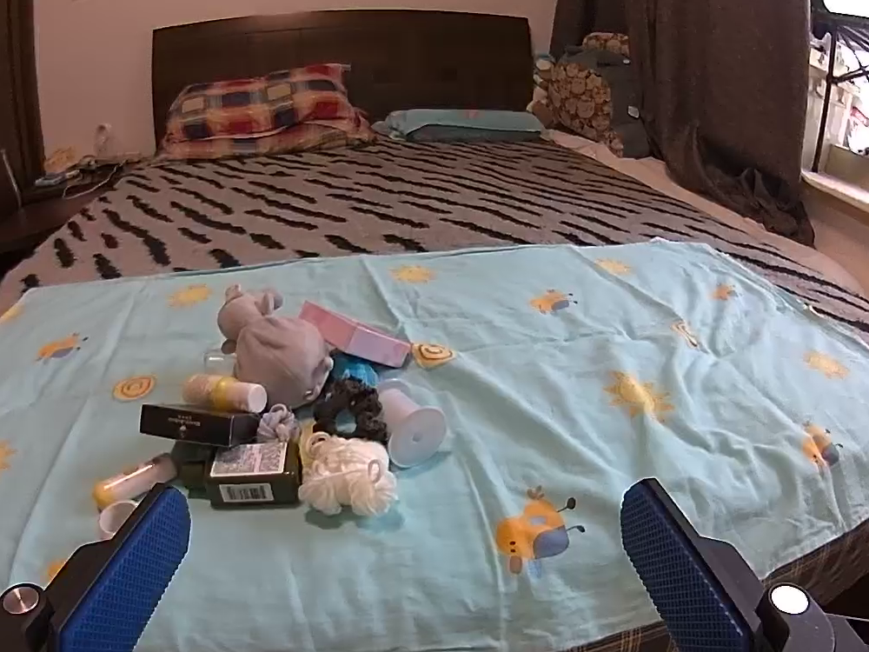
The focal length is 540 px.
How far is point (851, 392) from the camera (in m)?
0.409
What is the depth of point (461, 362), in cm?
46.9
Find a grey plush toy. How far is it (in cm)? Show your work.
Location: (282, 355)
Edge pixels: (238, 379), (296, 317)
Size in pixels = √((296 - 238)² + (379 - 317)²) = 85 px
Actual size ≈ 7.0 cm
Depth = focal length · actual size / size in pixels = 540 · 7.0 / 85 = 44.5 cm
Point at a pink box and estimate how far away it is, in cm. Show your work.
Location: (341, 331)
Edge pixels: (300, 315), (406, 359)
Size in pixels = √((406 - 300)² + (359 - 315)²) = 115 px
Actual size ≈ 10.2 cm
Depth = focal length · actual size / size in pixels = 540 · 10.2 / 115 = 47.9 cm
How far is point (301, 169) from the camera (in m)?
1.328
